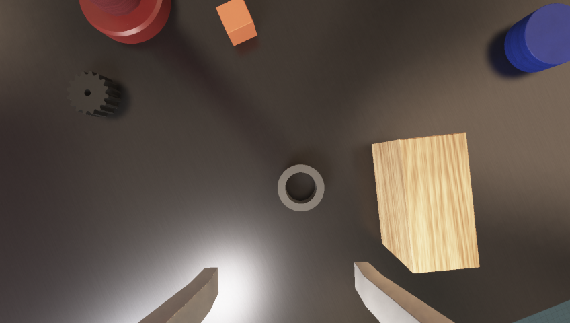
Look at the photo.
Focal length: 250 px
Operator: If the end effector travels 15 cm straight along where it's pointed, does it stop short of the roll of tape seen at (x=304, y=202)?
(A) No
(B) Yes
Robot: (A)
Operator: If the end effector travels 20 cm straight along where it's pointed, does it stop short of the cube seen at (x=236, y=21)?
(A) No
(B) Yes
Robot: (A)
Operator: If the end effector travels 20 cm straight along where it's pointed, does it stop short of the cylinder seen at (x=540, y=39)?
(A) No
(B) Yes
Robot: (A)
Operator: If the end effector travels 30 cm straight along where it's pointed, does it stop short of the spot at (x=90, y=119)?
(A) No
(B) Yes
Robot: (A)
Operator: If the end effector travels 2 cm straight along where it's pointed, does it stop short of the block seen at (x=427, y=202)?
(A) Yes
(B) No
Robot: (A)
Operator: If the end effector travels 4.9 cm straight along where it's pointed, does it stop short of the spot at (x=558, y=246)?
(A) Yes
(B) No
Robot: (A)
